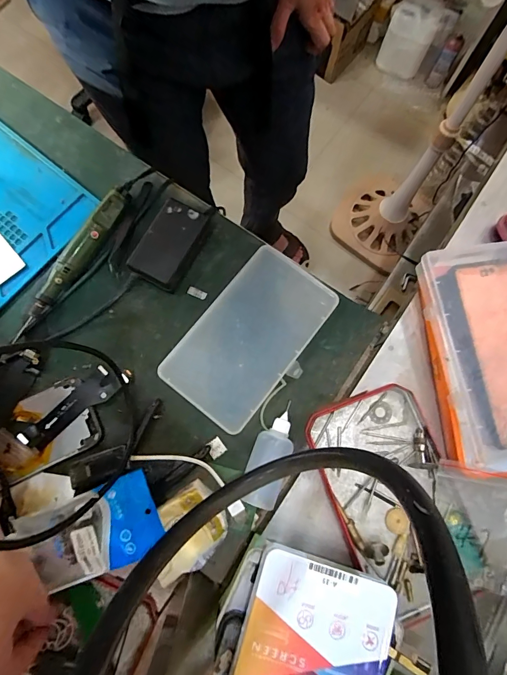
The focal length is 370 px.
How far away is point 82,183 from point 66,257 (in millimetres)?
94

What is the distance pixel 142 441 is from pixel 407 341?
270mm

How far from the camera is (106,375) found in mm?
363

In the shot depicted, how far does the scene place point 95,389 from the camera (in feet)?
1.18

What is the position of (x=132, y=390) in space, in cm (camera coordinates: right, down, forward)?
(-11.8, 5.2, 36.4)

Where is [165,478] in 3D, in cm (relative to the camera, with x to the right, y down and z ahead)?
(-8.3, 13.3, 35.2)

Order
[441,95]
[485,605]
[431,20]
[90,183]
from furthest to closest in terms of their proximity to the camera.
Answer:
[441,95], [431,20], [90,183], [485,605]

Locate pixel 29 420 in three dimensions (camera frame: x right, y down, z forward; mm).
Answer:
(-212, 79, 352)

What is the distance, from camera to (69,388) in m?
0.36

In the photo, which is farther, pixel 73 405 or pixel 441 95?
pixel 441 95

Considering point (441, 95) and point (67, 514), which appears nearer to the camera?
point (67, 514)

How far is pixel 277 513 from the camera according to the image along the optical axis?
0.32m

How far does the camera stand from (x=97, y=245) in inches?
15.26

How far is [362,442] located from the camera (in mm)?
337

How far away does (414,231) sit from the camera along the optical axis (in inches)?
45.35

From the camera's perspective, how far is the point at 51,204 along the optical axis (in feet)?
1.32

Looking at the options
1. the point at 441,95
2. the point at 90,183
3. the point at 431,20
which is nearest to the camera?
the point at 90,183

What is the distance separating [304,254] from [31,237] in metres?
0.88

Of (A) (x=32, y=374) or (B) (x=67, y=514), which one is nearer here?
(B) (x=67, y=514)

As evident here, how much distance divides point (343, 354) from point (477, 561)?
0.667 feet

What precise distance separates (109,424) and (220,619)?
18.7cm

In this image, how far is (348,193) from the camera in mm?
1235

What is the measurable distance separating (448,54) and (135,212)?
54.30 inches
